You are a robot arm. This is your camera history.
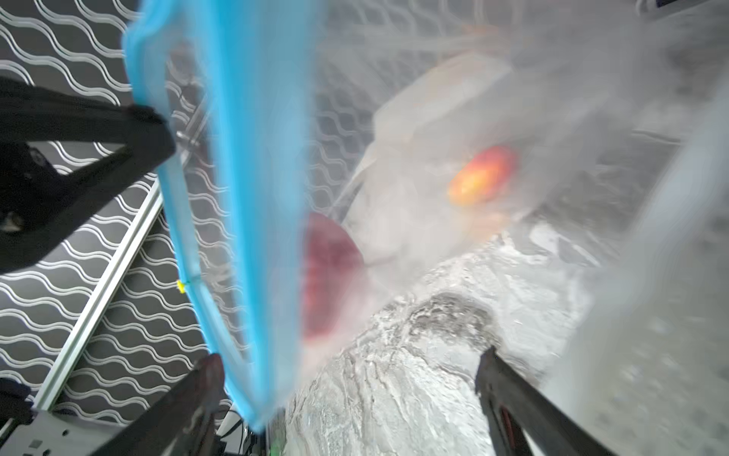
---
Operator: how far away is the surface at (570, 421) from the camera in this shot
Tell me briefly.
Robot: Maybe 63mm.
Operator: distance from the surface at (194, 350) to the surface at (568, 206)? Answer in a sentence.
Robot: That's roughly 805mm.
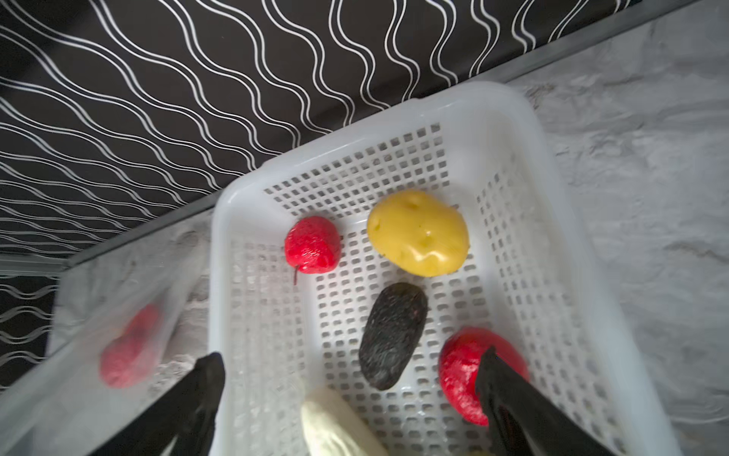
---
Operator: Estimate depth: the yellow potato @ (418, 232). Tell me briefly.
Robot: 211mm, roughly.
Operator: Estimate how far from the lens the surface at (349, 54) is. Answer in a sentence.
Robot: It's roughly 260mm from the lens.
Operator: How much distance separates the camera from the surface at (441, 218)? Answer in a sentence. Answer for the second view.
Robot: The camera is 212mm from the surface at (441, 218).
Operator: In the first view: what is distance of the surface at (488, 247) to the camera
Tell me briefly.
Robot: Close to 278mm.
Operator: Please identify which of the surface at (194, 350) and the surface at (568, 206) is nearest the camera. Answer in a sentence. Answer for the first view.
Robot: It's the surface at (568, 206).
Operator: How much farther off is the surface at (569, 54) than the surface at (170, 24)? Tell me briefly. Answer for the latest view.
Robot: Estimated 42mm.
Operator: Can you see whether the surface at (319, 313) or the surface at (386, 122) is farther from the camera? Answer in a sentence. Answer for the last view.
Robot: The surface at (319, 313) sits farther back.
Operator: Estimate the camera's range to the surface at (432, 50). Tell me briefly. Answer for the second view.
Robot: Depth: 270mm.
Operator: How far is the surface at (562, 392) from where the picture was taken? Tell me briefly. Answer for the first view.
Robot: Depth: 178mm.
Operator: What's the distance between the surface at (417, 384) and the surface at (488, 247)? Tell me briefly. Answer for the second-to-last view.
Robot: About 159mm, straight-line.
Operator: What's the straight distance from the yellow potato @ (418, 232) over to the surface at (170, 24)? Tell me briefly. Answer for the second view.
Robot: Close to 264mm.
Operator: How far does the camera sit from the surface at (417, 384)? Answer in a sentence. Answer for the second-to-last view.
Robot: I'd estimate 275mm.
